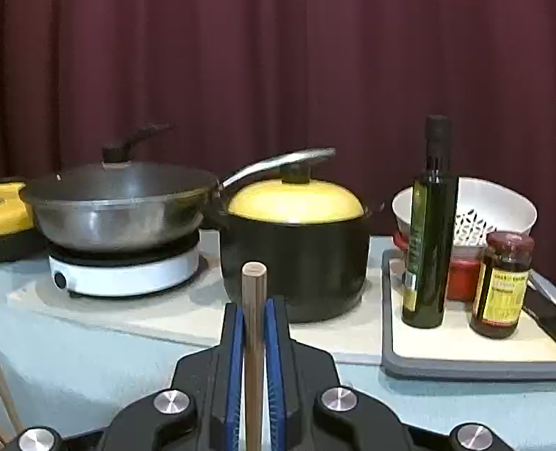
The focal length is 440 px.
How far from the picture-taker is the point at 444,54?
0.796 metres

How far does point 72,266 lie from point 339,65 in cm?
62.1

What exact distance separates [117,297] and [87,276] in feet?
0.224

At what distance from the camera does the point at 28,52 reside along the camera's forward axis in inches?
37.66

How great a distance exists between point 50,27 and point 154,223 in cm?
76.2

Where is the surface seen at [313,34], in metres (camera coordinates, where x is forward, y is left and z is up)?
(0.826, -0.076, 0.387)

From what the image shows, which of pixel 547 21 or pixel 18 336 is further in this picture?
pixel 547 21

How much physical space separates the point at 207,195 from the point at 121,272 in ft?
0.558

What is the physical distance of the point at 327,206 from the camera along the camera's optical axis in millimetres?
564

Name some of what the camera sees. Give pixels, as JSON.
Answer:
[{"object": "round wooden chopstick", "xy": [253, 367]}]

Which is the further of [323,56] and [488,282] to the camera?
[323,56]

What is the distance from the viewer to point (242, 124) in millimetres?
944

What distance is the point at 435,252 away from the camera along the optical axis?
1.696 ft

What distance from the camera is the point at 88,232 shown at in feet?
1.843

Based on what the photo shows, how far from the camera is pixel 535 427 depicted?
1.261 feet

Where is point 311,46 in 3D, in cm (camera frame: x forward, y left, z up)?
(83.6, -7.1, 36.3)

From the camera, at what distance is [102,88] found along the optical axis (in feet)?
3.123

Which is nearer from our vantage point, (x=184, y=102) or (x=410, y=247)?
(x=410, y=247)
